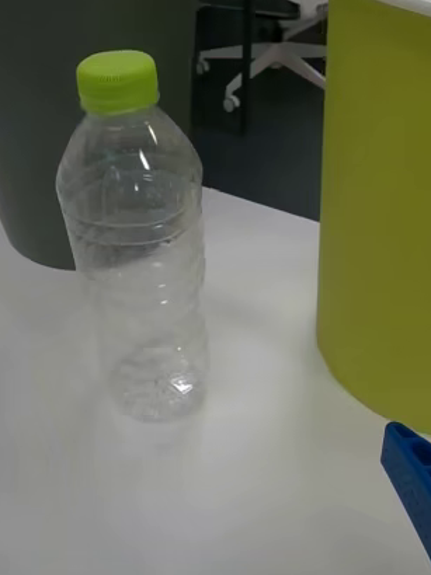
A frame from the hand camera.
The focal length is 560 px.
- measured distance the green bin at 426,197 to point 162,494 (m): 0.20
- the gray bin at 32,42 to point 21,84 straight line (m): 0.03
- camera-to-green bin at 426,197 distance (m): 0.22
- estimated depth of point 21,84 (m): 0.31
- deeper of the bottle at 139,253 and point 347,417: point 347,417
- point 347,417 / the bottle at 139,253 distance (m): 0.17
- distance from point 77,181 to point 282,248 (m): 0.25
